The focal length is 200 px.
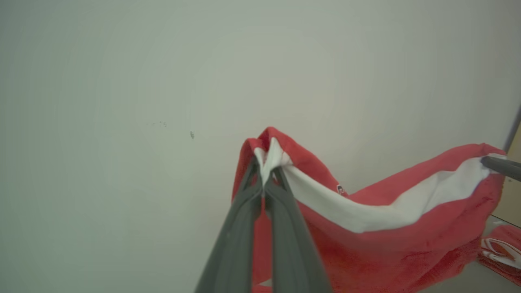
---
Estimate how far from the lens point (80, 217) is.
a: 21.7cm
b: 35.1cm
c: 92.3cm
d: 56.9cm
a
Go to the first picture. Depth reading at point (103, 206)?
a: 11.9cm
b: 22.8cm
b
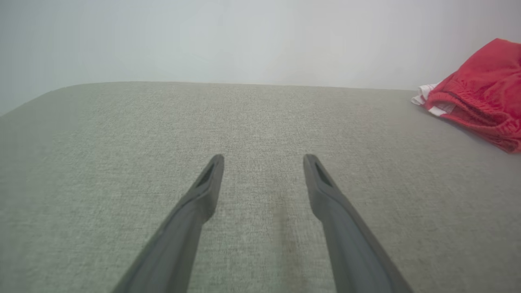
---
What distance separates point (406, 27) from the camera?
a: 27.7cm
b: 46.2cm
b
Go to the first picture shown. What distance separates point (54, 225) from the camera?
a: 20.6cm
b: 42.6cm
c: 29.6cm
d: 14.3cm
a
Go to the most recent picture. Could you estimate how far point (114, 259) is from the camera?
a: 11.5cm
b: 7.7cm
a
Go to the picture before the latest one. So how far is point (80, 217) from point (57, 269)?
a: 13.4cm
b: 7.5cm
b
